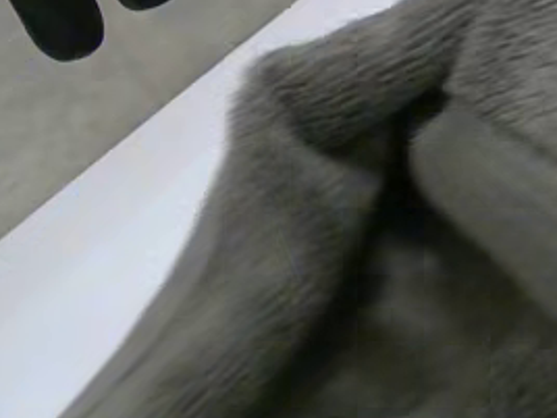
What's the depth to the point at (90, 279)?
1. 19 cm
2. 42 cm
2
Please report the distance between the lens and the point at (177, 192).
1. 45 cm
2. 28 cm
1
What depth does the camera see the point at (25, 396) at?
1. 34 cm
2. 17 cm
1
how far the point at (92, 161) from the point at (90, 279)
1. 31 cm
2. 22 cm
2
